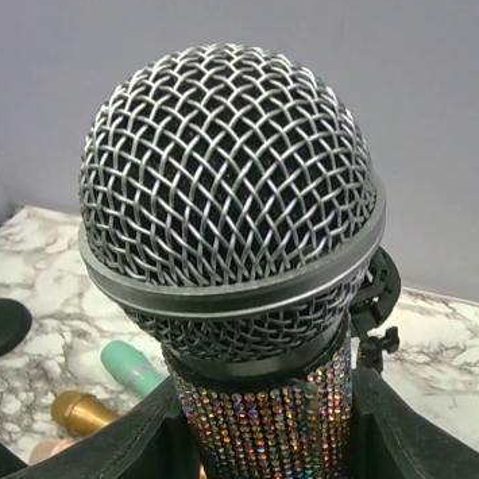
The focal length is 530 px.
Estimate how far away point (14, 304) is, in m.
0.75
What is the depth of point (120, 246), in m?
0.08
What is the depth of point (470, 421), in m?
0.59
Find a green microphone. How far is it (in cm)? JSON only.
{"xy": [128, 367], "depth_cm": 62.9}
